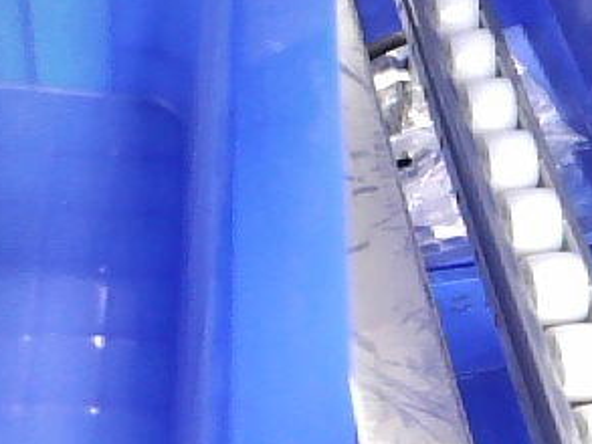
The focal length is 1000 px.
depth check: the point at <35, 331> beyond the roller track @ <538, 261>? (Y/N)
N
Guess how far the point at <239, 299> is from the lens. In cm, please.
14.0 cm, roughly.
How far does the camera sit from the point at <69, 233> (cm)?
That's 31.1 cm.
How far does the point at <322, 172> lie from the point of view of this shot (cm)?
Estimated at 15.8 cm.
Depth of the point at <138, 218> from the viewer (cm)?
Roughly 31.6 cm from the viewpoint.
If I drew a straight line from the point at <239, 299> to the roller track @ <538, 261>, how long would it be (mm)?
Just about 304 mm.
